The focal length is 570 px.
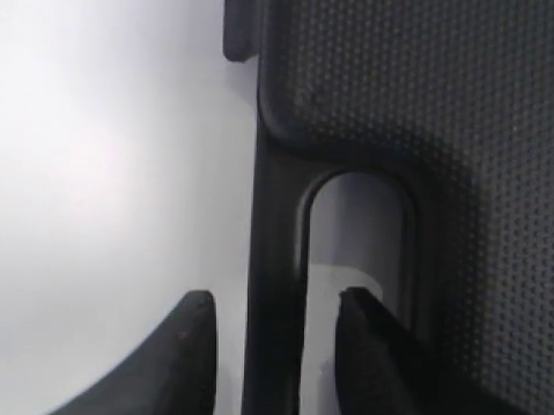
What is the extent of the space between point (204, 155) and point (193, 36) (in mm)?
38

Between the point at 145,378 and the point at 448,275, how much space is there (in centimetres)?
7.0

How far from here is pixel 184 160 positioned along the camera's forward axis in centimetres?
18.2

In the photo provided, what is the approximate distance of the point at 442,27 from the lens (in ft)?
0.397

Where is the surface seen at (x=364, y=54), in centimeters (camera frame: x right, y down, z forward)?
(1.9, -3.3, 12.2)

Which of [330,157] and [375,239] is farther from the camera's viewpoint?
[375,239]

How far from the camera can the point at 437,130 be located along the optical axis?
0.121 metres

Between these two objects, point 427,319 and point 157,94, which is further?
point 157,94

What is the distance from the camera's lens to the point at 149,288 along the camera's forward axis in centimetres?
18.3

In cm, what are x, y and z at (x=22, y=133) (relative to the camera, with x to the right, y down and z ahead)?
(-8.2, -2.4, 18.4)

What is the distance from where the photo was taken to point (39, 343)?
7.29 inches

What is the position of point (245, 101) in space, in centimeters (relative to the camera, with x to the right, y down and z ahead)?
(-1.0, -3.4, 18.0)

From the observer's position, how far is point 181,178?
0.597ft

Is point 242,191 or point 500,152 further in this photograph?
point 242,191

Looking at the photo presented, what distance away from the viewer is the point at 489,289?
0.393 ft

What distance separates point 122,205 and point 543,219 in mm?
123

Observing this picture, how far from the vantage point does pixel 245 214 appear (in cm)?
18.1

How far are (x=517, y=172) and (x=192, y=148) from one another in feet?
0.326

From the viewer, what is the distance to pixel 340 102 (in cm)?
12.3

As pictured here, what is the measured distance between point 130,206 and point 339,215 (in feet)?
0.220
